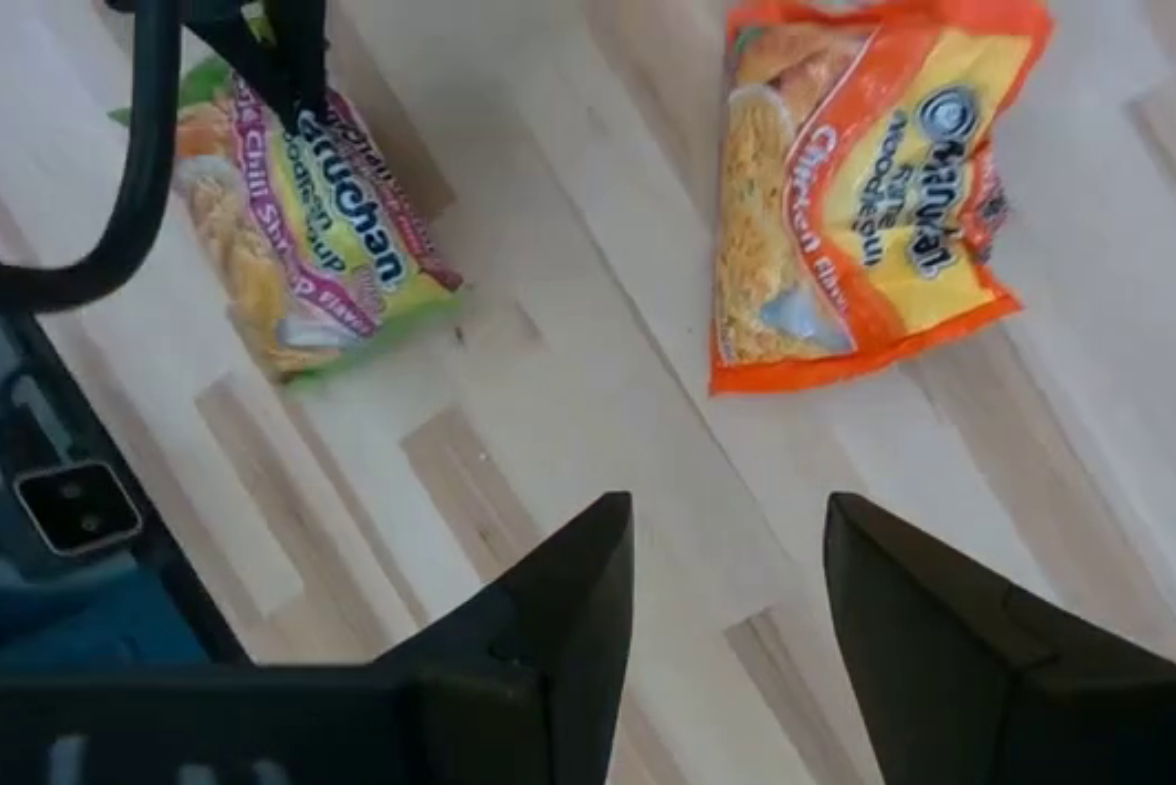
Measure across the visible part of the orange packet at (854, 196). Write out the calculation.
Physical size ≈ 10.2 cm
Opposite edges: (719, 189), (1004, 204)
Size in pixels = sqrt((1004 - 719)^2 + (204 - 189)^2) = 285 px
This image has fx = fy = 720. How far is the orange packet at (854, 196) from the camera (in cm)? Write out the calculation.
Depth = focal length * physical size / size in pixels = 720 * 10.2 / 285 = 25.8 cm
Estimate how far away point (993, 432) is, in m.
0.289
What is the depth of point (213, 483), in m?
0.362
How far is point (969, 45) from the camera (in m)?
0.237
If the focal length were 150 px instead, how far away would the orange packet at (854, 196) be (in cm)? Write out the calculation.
Depth = focal length * physical size / size in pixels = 150 * 10.2 / 285 = 5.4 cm
